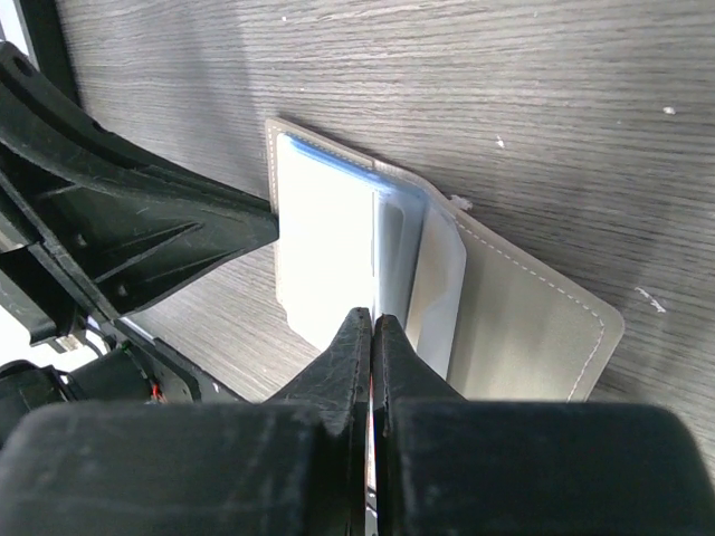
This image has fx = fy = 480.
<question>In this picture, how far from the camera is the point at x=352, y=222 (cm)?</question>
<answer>Depth: 18.5 cm.</answer>
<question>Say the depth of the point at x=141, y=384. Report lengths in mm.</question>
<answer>Approximately 465 mm.</answer>
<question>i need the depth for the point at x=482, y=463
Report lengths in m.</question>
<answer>0.031 m from the camera.</answer>
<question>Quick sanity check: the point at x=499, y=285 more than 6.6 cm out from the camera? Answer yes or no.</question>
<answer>yes</answer>
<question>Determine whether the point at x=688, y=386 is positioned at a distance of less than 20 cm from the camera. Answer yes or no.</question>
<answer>yes</answer>
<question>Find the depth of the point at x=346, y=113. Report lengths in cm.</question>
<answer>Estimated at 18.1 cm.</answer>
